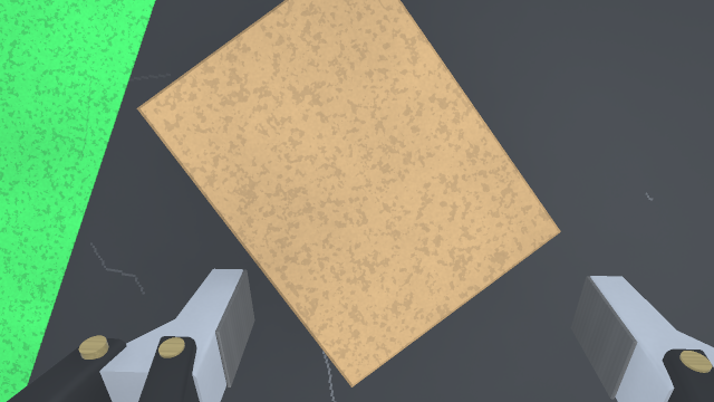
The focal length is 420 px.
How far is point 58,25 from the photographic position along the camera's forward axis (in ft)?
0.374

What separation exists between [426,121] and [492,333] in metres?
0.069

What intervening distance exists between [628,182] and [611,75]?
0.105ft

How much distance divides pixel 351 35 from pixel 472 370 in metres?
0.100

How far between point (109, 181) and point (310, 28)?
0.071 m

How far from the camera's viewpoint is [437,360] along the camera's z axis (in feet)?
0.412

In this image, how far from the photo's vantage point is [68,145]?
0.116 meters

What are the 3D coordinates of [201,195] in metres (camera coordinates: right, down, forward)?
(-0.044, -0.001, 0.119)

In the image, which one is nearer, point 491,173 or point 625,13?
point 491,173

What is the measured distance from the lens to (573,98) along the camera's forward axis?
0.405 ft

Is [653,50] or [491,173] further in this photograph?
[653,50]

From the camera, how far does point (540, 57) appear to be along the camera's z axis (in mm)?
122

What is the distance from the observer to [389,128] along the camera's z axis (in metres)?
0.097

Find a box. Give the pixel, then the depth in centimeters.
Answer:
(351, 172), 9.8 centimeters

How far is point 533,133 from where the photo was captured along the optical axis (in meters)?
0.123

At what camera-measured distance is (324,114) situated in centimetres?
9.6

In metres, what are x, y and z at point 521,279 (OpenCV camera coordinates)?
(0.049, 0.023, 0.126)
